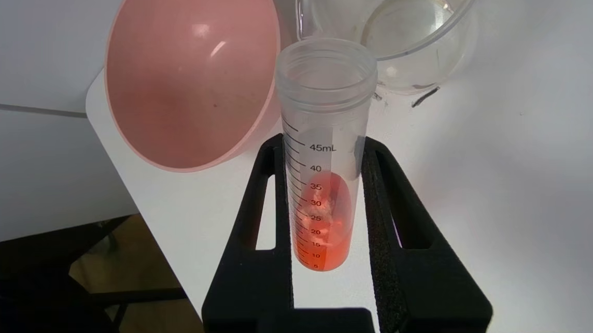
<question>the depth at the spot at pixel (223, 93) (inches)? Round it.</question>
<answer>11 in</answer>
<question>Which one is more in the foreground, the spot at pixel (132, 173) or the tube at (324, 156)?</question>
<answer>the tube at (324, 156)</answer>
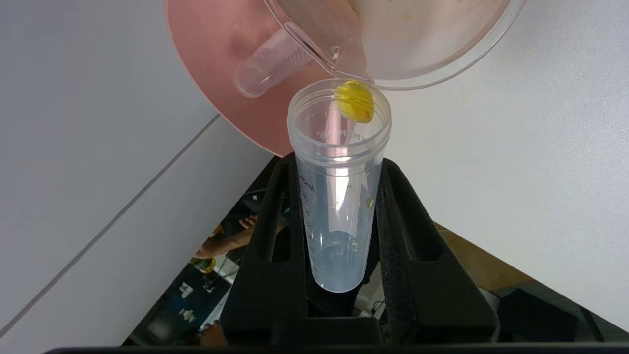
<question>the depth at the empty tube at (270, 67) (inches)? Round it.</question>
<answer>9 in</answer>
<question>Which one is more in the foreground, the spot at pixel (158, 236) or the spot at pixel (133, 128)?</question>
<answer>the spot at pixel (133, 128)</answer>
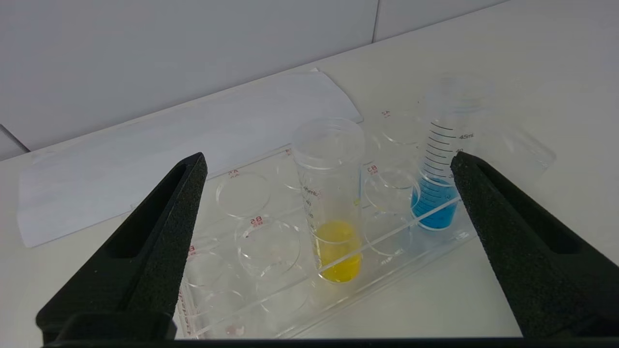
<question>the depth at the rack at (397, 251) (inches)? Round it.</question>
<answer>9 in</answer>
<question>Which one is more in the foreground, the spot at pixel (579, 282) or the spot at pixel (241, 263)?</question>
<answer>the spot at pixel (579, 282)</answer>
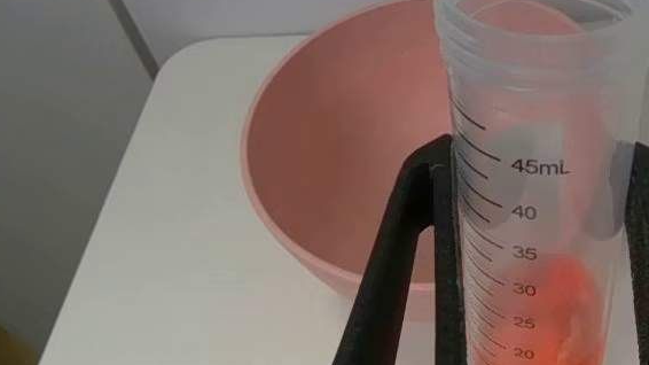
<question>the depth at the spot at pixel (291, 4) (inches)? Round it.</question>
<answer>17 in</answer>
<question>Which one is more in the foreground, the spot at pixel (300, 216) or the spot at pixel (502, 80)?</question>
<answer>the spot at pixel (502, 80)</answer>
